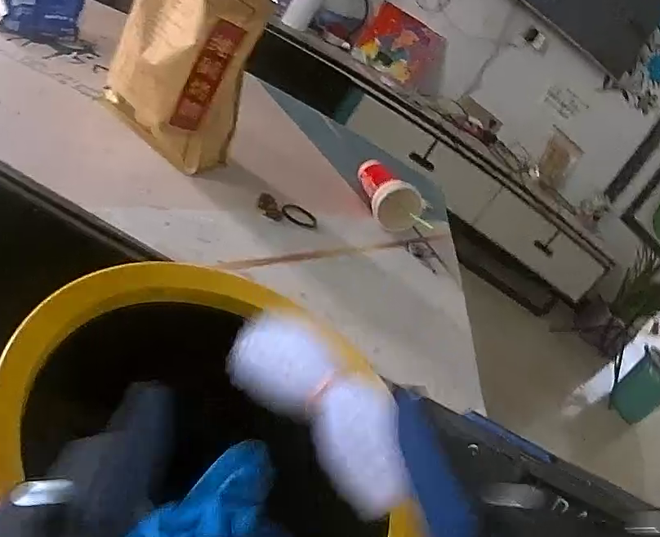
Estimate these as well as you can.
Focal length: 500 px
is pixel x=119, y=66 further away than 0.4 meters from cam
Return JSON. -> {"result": true}
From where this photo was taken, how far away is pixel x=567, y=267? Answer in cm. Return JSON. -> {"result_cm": 199.7}
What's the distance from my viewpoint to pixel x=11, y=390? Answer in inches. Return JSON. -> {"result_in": 8.2}
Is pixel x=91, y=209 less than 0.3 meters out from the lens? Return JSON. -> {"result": false}
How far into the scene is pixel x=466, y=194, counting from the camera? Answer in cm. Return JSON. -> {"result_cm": 188.5}
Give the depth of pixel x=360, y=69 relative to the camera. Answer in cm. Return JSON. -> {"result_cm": 176.9}
